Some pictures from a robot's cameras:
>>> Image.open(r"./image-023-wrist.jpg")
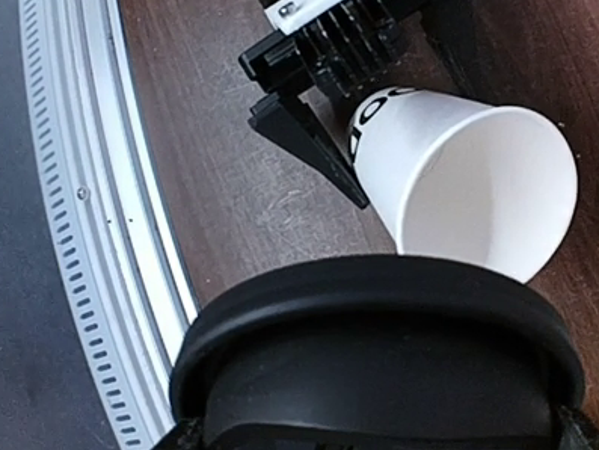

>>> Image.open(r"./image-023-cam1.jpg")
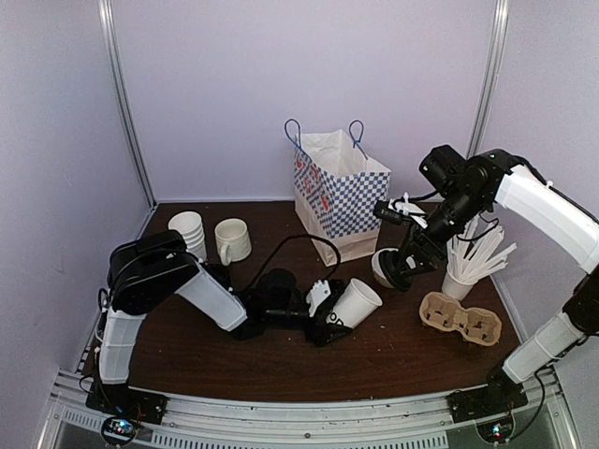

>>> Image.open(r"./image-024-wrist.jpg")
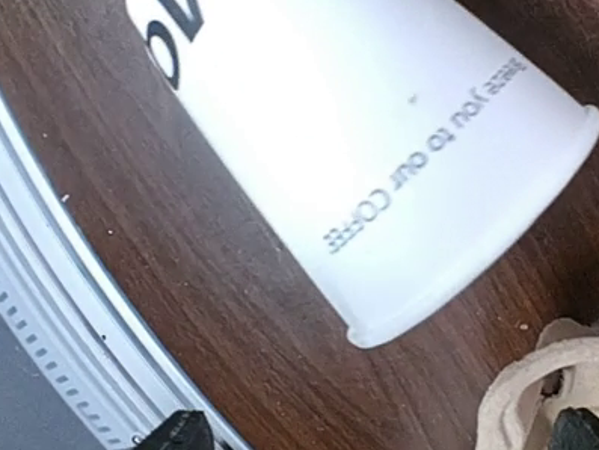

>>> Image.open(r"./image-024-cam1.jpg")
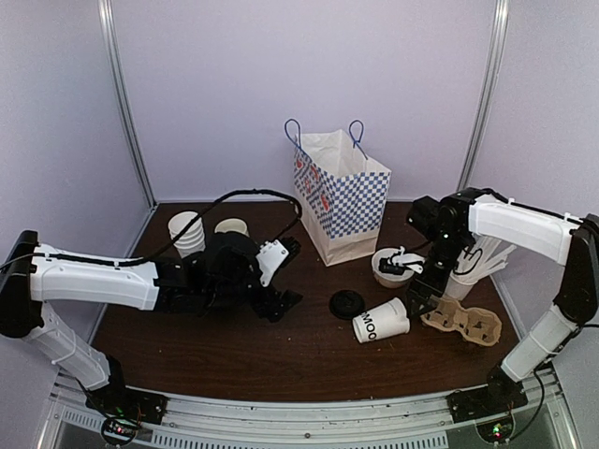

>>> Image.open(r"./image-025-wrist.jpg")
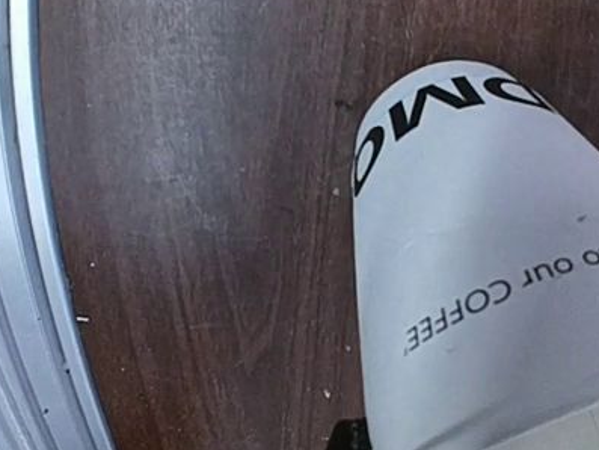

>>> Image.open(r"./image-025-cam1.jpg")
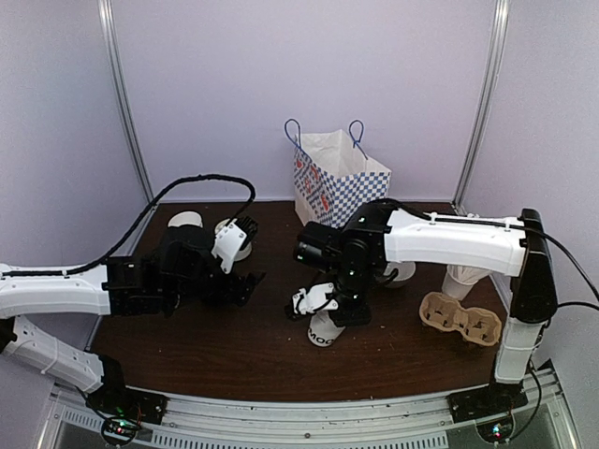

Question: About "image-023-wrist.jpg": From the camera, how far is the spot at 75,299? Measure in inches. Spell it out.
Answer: Sixteen inches

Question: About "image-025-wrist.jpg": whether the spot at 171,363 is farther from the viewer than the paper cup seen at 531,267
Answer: Yes

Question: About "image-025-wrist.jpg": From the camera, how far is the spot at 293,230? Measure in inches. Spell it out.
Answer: Eight inches

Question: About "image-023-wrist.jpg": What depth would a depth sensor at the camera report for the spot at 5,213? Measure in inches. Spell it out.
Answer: Eighteen inches

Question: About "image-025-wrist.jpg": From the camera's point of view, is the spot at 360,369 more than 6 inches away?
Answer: Yes

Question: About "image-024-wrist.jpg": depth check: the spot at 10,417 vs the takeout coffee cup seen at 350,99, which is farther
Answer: The spot at 10,417

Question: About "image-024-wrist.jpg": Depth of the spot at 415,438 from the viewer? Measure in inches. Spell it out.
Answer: Nine inches

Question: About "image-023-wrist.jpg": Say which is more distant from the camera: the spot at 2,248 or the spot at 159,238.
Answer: The spot at 2,248

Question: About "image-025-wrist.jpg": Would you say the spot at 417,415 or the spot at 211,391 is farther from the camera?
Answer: The spot at 211,391

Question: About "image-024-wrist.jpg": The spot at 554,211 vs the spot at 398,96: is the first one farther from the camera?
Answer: Yes

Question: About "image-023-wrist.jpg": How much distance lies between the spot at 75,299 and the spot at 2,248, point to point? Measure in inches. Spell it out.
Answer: Five inches

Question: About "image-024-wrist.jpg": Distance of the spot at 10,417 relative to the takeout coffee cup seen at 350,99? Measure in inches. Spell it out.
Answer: Seventeen inches

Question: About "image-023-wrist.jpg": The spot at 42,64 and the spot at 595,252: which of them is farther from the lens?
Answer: The spot at 42,64

